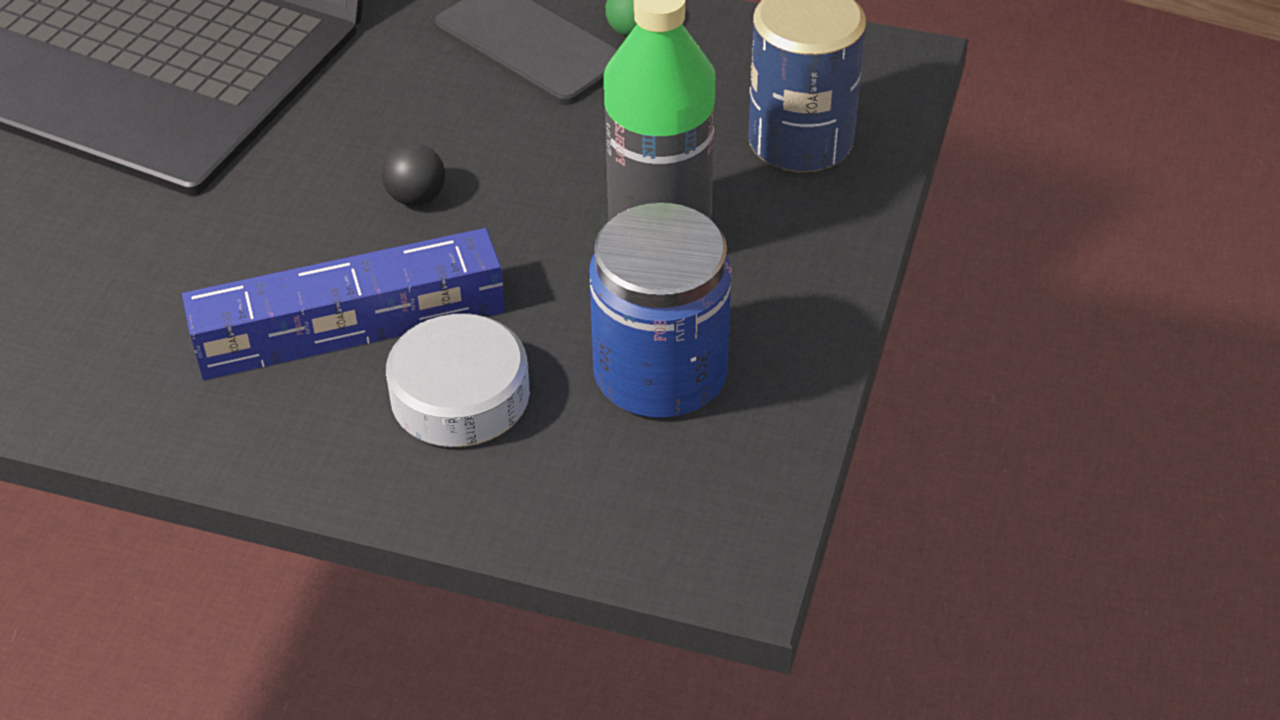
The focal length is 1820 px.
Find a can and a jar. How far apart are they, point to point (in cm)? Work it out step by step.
Can: pixel (805, 82), depth ≈ 120.2 cm
Jar: pixel (660, 309), depth ≈ 104.3 cm
Difference in the image plane ≈ 18.2 cm
Depth difference = 120.2 − 104.3 = 15.9 cm
Total distance = √(difference in the image plane² + depth difference²) = √(18.2² + 15.9²) = 24.2 cm
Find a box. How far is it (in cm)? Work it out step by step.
Location: (342, 303)
Edge pixels: (191, 337), (500, 268)
Span in the image = √((500 − 191)² + (337 − 268)²) = 317 px
Actual span ≈ 19.3 cm
Depth = focal length × actual span / span in the image = 1820 × 19.3 / 317 = 110.8 cm
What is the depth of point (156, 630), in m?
2.15
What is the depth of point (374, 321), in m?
1.14
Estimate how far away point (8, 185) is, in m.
1.26
